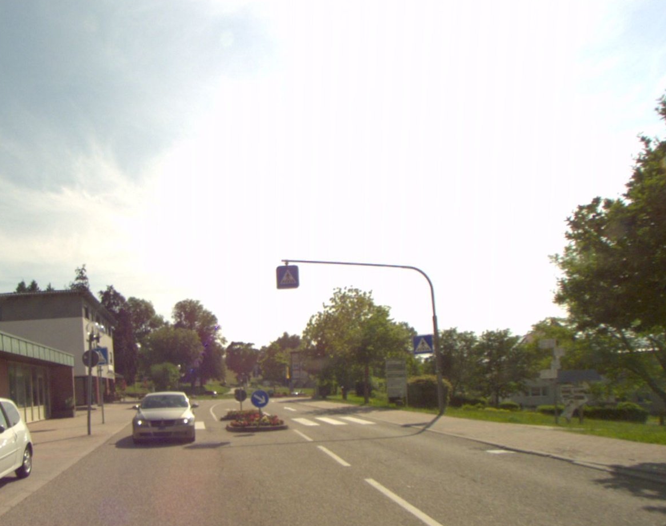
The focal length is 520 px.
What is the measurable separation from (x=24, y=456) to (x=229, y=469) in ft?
13.0

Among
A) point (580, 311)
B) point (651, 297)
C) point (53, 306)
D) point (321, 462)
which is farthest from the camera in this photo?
point (53, 306)

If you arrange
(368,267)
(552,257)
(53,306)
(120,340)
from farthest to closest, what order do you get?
(120,340)
(552,257)
(53,306)
(368,267)

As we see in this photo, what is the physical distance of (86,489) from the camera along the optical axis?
24.0 ft

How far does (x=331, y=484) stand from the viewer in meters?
8.22

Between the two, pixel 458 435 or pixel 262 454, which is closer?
pixel 262 454

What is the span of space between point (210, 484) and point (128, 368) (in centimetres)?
6806

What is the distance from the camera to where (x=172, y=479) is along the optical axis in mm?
8216

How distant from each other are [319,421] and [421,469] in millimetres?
11824

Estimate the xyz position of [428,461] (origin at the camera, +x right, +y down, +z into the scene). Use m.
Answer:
(1.86, 3.95, 10.77)

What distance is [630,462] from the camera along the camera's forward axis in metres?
10.5

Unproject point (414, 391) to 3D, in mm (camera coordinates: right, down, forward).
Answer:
(4517, 7557, 32332)

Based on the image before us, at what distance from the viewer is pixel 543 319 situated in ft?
198

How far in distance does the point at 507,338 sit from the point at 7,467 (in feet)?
174

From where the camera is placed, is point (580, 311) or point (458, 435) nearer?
point (580, 311)

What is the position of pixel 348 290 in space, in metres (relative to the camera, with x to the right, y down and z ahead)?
(1.15, 2.85, 57.97)

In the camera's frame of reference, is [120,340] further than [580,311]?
Yes

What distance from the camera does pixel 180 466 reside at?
9.82 metres

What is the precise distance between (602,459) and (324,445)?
5.70 metres

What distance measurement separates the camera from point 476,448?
12955 millimetres

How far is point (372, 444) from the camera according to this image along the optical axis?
540 inches

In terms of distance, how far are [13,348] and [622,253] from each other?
54.8 feet

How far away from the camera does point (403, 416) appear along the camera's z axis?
22.6m
